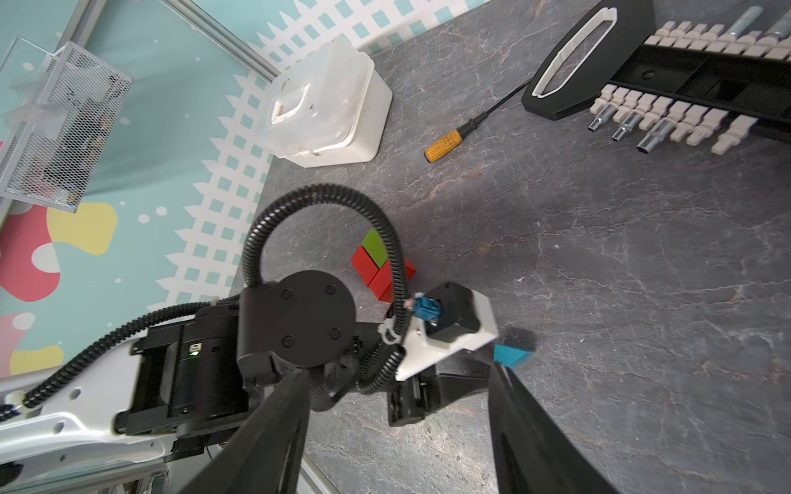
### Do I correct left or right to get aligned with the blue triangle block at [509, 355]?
right

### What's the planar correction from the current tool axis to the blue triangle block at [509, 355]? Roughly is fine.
right 0.12 m, then down 0.13 m

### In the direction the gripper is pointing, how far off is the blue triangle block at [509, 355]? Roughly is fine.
about 0.14 m

